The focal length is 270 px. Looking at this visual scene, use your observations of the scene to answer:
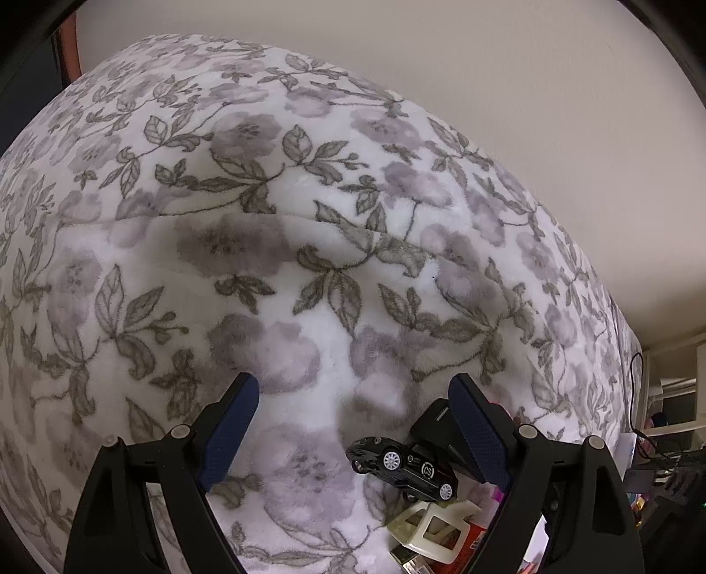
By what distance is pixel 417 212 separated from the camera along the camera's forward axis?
20.6cm

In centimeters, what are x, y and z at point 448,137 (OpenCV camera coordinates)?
(11.2, -19.1, 25.7)

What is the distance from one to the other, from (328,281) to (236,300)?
58mm

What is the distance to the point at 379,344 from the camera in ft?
0.549

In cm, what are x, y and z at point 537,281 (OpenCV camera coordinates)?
(19.1, -2.2, 23.0)

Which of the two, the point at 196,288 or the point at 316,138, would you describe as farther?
the point at 316,138

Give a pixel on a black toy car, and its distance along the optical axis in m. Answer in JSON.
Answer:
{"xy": [404, 468], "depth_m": 0.119}

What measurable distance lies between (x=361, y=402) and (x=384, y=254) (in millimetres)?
98

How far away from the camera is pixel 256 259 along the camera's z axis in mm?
160

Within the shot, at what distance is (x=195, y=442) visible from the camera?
0.066m

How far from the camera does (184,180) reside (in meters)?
0.162

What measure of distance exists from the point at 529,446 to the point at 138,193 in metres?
0.267

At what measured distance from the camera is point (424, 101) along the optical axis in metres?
0.260

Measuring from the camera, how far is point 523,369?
19.3 centimetres

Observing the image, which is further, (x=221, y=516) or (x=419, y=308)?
(x=419, y=308)

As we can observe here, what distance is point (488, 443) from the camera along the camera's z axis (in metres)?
0.074

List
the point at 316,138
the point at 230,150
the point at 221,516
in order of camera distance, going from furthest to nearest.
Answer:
the point at 316,138 → the point at 230,150 → the point at 221,516

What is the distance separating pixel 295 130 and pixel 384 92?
148 millimetres
